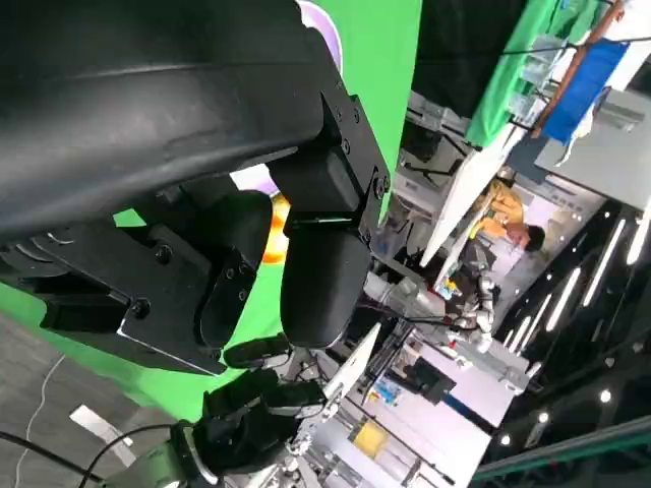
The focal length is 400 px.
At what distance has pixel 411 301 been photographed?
2.734 m

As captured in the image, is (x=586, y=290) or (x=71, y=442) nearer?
(x=71, y=442)

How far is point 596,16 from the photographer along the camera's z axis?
4.001 ft

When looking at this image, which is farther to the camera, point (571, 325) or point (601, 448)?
point (571, 325)

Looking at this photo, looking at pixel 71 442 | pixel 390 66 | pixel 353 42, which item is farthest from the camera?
pixel 71 442

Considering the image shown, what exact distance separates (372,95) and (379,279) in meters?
2.367

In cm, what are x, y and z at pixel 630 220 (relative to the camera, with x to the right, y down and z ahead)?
(353.8, -30.4, 468.8)

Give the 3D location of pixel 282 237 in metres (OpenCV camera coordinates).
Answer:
(-0.058, -0.010, 0.482)

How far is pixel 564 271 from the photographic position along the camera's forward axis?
517.3 centimetres

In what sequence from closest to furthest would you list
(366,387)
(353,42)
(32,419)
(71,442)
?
(353,42)
(32,419)
(71,442)
(366,387)

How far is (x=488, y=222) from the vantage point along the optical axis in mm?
3122

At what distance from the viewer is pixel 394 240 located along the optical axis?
10.675 feet

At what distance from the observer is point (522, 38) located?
82.9cm

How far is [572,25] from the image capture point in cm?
102.2

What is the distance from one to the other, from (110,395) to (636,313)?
14.908 feet

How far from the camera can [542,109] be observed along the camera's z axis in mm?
1021

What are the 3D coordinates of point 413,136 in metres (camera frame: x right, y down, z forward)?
(0.582, -0.773, 2.832)

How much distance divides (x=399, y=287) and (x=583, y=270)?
11.635ft

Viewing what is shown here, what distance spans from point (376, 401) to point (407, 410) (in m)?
0.241

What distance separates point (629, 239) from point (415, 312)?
11.718 feet

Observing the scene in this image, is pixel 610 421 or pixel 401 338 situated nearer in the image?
pixel 401 338

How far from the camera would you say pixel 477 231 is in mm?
2977

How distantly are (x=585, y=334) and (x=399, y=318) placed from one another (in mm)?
2967
